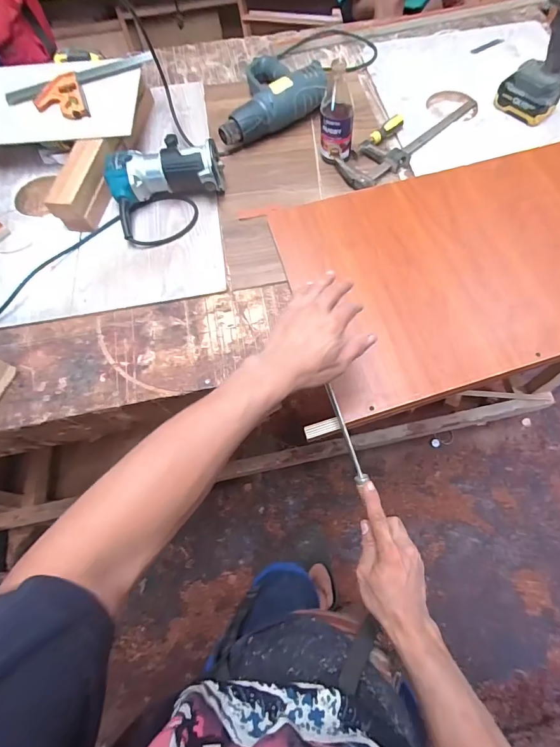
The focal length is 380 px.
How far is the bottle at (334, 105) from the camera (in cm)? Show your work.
Edges: (334, 59), (334, 162)
Real span ≈ 19.3 cm
Apparent span = 162 - 59 = 103 px
Depth = focal length × real span / apparent span = 380 × 19.3 / 103 = 71.2 cm
